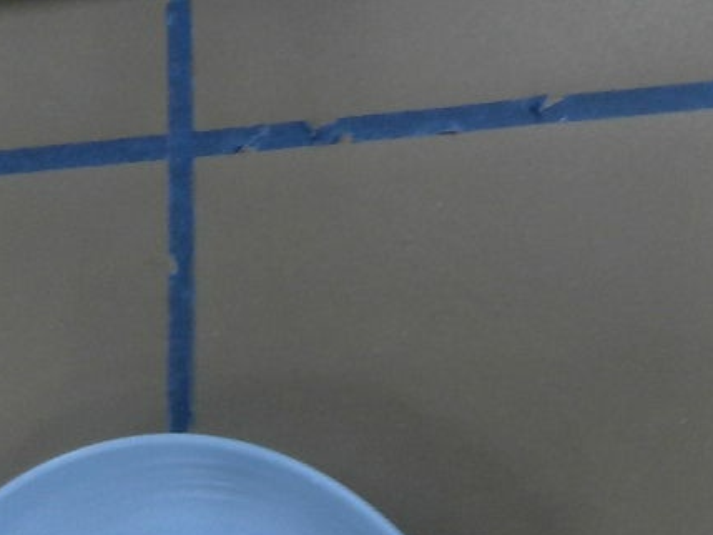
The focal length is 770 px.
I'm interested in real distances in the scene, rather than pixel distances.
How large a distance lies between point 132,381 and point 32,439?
4.1cm

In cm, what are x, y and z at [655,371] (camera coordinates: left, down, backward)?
(-9.3, 3.2, -23.9)

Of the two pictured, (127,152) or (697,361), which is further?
(127,152)

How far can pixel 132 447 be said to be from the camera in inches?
9.61

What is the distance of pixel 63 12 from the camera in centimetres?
29.5

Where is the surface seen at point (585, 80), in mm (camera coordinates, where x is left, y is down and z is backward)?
(-78, -63, -254)

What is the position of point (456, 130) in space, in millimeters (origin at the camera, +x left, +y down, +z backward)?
(-34, -47, -261)

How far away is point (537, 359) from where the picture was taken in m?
0.25

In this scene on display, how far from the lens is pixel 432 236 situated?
0.845ft

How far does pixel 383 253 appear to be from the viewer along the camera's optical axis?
0.26 metres

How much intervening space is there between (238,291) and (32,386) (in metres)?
0.08

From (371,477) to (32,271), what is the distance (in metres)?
0.14

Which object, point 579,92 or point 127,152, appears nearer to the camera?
point 579,92

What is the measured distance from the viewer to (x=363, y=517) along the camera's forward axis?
0.23m

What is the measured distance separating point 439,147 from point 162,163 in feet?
0.33

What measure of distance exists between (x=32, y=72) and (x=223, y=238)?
103mm

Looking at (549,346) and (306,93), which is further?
(306,93)

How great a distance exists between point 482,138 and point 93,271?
145mm

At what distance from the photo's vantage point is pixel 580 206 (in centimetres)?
25.0

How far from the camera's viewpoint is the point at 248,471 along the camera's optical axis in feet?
0.80

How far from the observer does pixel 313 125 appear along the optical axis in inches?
10.65
